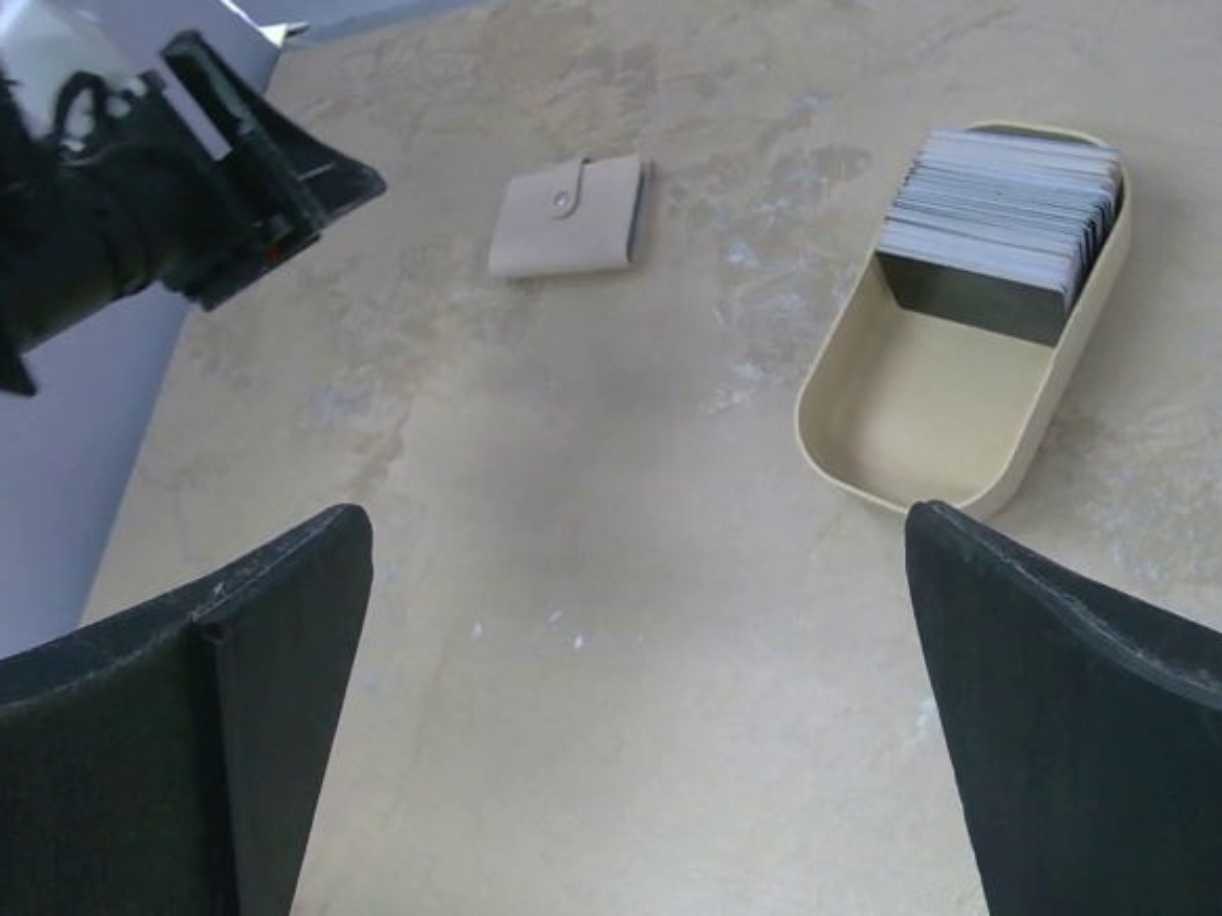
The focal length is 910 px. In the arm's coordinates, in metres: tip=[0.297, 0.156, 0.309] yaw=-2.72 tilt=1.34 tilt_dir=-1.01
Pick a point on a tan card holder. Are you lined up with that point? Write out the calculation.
Tan card holder: at (564, 233)
Spot straight below the gripper: (986, 707)
Gap right in the picture ≈ -0.208 m
Gap up in the picture ≈ 0.295 m
Picture right, in the arm's axes = (cos(yaw), sin(yaw)) = (cos(-2.72), sin(-2.72)) = (-0.912, -0.409)
Picture up, in the arm's axes = (-sin(yaw), cos(yaw)) = (0.409, -0.912)
Move = gap right × picture right + gap up × picture up = -0.208 × (-0.912, -0.409) + 0.295 × (0.409, -0.912) = (0.310, -0.184) m
Target = tip + move = (0.297, 0.156) + (0.310, -0.184) = (0.607, -0.028) m
Distance to move = √(0.310² + (-0.184)²) = 0.360 m
Lined up (within 0.02 m)? 0.360 ≥ 0.02, so no
